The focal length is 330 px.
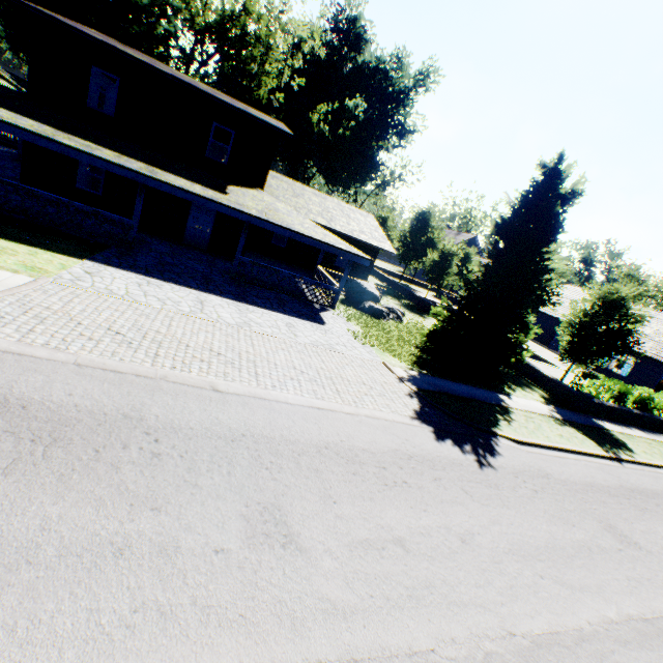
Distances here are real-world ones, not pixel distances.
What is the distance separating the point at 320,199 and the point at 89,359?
78.6ft

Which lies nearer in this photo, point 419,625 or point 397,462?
point 419,625

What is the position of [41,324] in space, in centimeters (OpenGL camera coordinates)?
(-560, 13, -641)

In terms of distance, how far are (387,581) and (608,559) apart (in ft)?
16.9

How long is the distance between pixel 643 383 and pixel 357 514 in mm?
37151

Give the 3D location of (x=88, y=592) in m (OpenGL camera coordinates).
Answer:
(-2.22, -2.39, -3.04)

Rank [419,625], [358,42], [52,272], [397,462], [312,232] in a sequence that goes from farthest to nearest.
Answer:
[358,42] → [312,232] → [52,272] → [397,462] → [419,625]

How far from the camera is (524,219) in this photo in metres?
15.6

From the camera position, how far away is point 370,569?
4.29 meters

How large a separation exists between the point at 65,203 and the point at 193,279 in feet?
17.1

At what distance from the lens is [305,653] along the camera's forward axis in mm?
3227

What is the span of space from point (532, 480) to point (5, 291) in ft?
41.2

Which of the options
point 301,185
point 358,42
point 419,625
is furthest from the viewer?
point 358,42

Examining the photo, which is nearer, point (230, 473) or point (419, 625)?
point (419, 625)

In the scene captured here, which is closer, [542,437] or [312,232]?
[542,437]

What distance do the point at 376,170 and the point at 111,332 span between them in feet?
189

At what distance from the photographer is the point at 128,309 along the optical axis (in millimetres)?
8383

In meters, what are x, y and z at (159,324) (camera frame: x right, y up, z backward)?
(-4.25, 0.17, -8.16)

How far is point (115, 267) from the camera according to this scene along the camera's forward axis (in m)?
10.7

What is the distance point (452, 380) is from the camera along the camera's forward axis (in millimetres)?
12719

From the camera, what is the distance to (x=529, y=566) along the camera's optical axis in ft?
17.7

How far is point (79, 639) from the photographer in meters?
2.74

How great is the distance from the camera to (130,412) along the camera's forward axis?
5.21 metres
